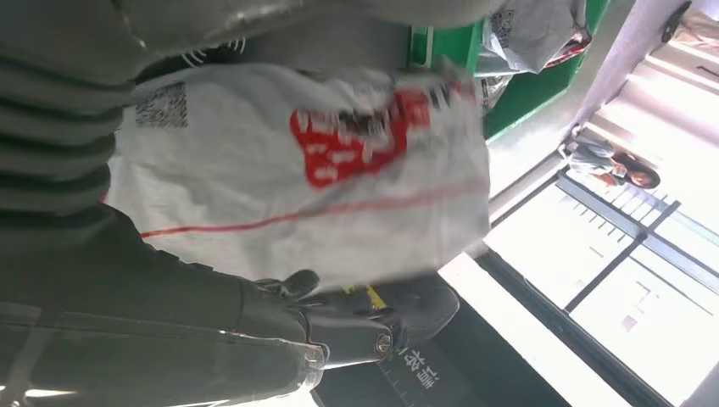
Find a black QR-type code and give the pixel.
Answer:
(161, 107)

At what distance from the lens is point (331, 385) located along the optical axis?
26.2 cm
